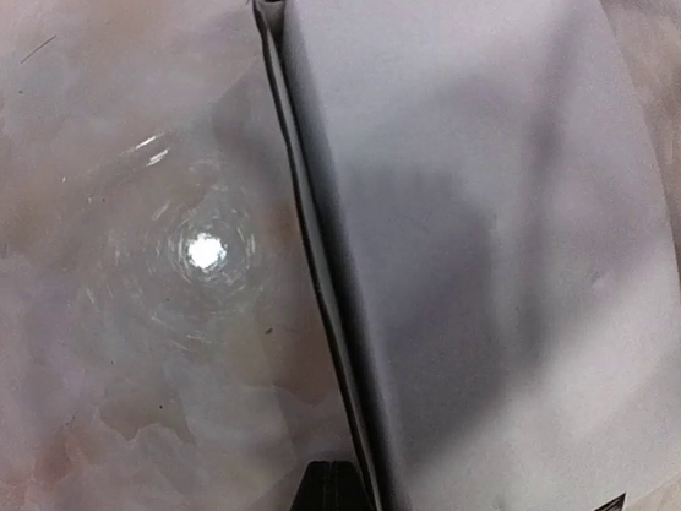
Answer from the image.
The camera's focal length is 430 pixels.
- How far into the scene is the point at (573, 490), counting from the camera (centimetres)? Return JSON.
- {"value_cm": 7.5}
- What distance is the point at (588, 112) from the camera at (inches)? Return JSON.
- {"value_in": 3.0}
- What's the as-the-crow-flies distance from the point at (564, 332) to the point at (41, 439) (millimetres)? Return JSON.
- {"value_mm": 126}
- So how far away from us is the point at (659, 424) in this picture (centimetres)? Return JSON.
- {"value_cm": 7.8}
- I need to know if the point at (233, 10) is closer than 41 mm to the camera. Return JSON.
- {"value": false}
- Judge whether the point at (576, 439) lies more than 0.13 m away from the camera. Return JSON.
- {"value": false}
